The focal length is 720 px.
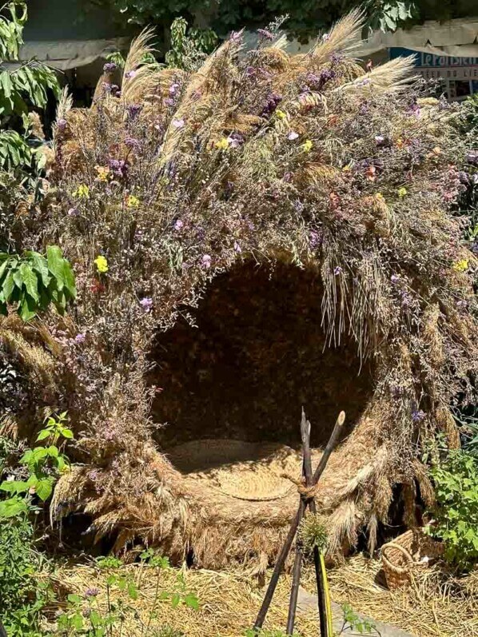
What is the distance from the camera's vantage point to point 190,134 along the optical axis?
10.1 ft

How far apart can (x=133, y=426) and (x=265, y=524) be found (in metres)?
0.78

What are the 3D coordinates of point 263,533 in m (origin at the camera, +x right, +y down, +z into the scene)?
(0.11, 0.94, 3.16)

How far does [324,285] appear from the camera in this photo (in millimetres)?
3178

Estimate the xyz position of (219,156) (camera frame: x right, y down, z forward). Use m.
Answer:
(-0.08, -0.69, 3.06)

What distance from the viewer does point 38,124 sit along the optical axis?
3027mm

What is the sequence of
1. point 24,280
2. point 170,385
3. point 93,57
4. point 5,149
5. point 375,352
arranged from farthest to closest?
point 93,57 → point 170,385 → point 375,352 → point 5,149 → point 24,280

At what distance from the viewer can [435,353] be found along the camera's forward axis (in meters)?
3.28

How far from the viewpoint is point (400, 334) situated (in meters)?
3.30

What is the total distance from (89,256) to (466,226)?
1952 mm

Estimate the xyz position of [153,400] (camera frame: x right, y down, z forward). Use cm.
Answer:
(-48, 46, 407)

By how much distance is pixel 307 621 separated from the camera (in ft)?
9.34

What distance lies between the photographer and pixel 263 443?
4.25 m

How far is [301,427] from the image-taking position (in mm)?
2107

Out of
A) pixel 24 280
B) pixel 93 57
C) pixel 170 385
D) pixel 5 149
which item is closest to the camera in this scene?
pixel 24 280

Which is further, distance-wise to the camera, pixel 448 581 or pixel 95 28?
pixel 95 28

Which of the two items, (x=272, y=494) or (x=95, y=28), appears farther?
(x=95, y=28)

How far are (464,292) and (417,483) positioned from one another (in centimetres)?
95

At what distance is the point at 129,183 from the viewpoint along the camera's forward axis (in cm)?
295

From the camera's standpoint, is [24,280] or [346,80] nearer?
[24,280]

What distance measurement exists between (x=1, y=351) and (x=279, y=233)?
125 cm

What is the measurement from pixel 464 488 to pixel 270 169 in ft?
5.28

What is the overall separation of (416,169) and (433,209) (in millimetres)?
235
